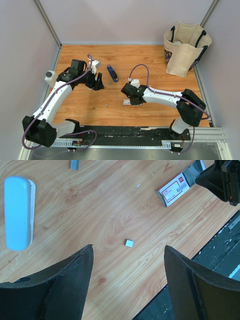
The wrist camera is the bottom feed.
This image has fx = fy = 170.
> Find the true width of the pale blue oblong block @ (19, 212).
About 4.6cm.
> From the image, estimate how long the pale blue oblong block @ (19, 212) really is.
About 10.4cm.
